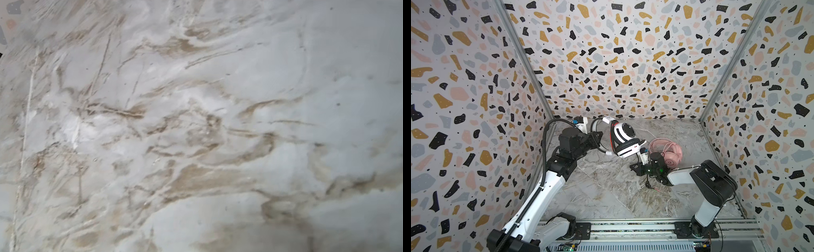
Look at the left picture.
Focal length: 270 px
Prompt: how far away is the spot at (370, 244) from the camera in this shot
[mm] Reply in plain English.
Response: It's 118mm away.

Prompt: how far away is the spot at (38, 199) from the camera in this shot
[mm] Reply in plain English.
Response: It's 223mm away.

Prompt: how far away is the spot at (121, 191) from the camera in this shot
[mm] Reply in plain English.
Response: It's 183mm away.

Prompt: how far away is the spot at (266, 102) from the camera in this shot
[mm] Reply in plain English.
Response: It's 164mm away.

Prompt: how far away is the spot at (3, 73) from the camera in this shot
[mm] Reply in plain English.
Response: It's 413mm away.

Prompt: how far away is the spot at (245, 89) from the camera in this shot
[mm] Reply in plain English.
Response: It's 173mm away.

